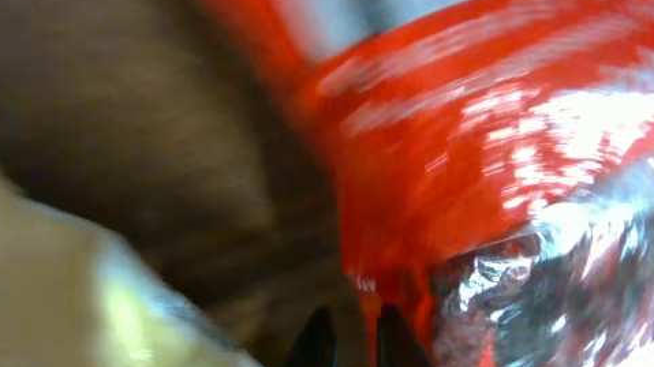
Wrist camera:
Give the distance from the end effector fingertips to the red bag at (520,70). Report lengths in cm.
7.4 cm

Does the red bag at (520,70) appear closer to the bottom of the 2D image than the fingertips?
no

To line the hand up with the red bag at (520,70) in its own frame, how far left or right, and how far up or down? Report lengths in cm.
right 4.1 cm, then up 4.6 cm

